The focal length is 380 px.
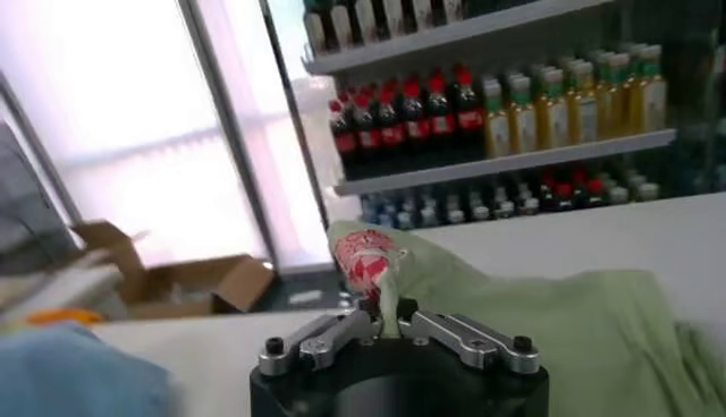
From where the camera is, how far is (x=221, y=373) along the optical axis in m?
0.39

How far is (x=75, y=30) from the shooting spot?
71.49 inches

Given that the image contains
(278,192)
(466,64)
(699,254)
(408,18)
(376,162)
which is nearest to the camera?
(699,254)

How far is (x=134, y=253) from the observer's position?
206.4 cm

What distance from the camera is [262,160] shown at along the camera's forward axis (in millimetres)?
1899

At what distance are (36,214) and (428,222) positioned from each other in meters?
2.31

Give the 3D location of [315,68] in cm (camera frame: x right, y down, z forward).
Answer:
(-13.1, -40.7, 104.2)

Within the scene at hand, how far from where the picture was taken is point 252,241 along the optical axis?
2135 millimetres

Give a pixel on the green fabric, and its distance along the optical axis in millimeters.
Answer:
[567,330], 319 millimeters

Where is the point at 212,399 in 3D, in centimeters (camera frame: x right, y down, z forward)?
(-14.6, 18.0, 36.1)

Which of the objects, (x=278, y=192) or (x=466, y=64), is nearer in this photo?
(x=466, y=64)

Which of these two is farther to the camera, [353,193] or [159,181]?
[159,181]

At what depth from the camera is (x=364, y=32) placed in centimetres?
99.7

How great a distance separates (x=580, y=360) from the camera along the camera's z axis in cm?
29.3

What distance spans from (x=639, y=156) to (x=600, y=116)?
332mm

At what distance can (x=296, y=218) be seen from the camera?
199.3 cm

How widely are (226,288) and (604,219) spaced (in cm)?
167.7

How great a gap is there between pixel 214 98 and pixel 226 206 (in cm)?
59.4
